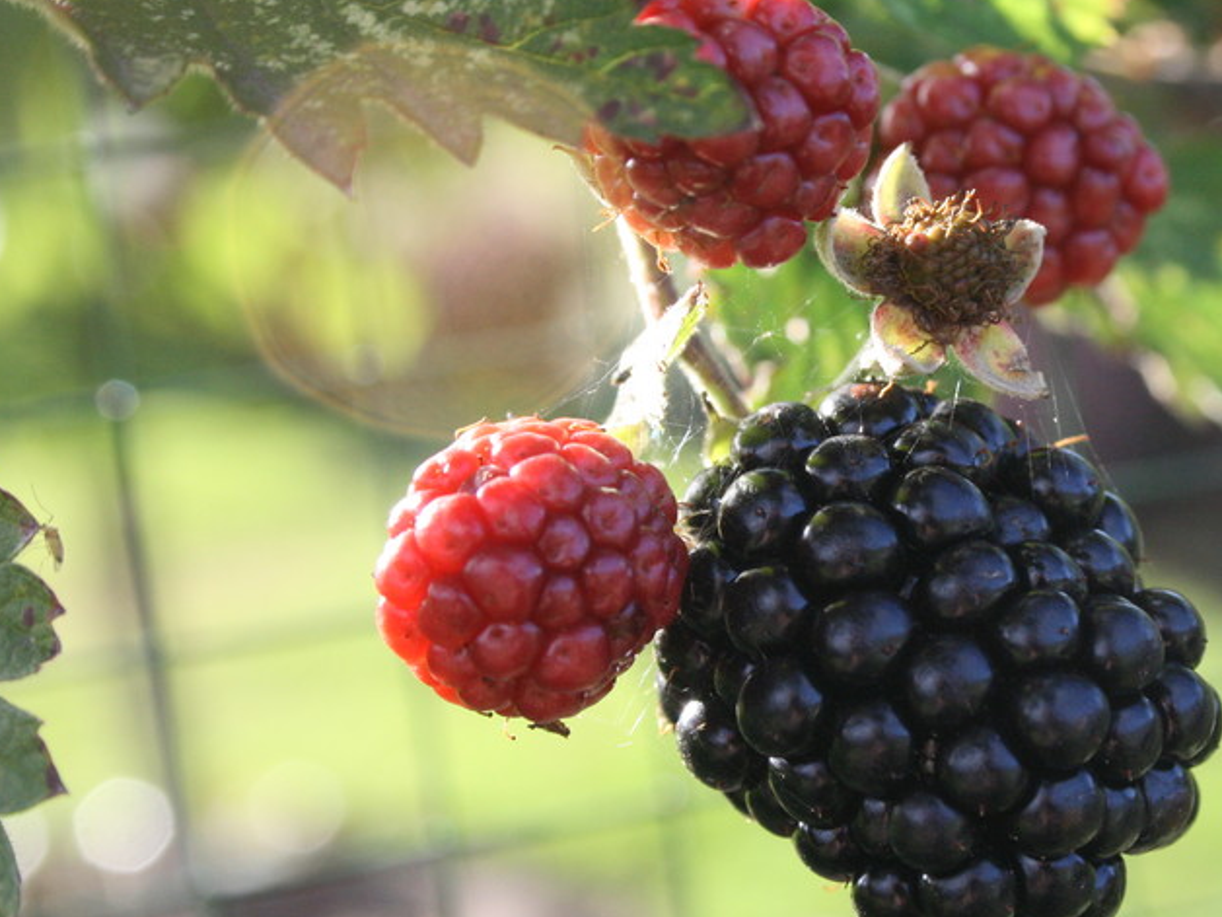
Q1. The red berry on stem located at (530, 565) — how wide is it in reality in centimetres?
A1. ~1.2 centimeters

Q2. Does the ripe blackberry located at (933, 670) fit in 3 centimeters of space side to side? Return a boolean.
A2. true

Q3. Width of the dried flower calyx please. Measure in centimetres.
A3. ~1.1 centimeters

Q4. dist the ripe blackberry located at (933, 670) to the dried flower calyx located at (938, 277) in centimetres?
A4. ~1.6 centimeters

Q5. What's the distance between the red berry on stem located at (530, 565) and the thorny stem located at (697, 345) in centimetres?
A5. ~1.2 centimeters

